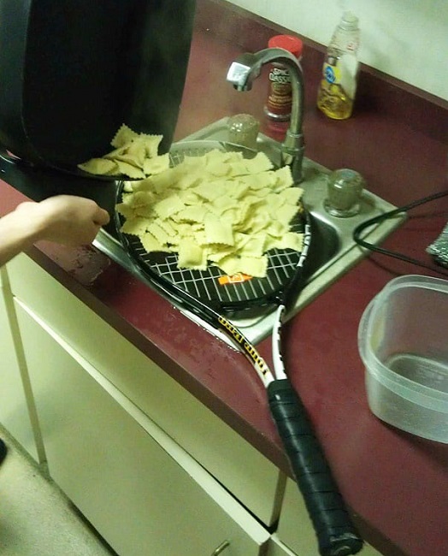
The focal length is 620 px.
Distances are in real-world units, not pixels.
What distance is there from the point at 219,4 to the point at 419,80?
1.43 feet

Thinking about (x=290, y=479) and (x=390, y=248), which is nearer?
(x=290, y=479)

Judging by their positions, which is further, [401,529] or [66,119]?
[66,119]

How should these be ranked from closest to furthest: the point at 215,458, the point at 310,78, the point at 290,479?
the point at 290,479, the point at 215,458, the point at 310,78

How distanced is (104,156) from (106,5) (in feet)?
0.60

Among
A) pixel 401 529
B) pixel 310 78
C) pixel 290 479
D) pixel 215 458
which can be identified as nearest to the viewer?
pixel 401 529

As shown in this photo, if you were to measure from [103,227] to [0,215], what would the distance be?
0.14 m

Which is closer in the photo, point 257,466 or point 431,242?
point 257,466

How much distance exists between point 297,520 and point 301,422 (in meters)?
0.16

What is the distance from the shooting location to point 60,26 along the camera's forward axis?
0.66 m

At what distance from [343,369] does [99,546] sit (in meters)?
0.97

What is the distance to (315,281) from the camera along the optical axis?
0.77m

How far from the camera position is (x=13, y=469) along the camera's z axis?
1512mm

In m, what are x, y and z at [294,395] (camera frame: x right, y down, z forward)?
(0.07, 0.12, 0.61)

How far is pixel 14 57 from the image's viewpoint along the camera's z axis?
655 mm

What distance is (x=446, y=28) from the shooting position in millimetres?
930

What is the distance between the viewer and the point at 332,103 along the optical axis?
104cm

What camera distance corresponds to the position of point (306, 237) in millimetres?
796

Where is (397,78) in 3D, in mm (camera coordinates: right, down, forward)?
(286, -329, 1027)

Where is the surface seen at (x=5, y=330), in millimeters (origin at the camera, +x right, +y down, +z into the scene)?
(-389, 94, 1111)

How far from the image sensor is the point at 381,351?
712mm

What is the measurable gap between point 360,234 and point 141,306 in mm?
316

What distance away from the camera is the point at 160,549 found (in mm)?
1047
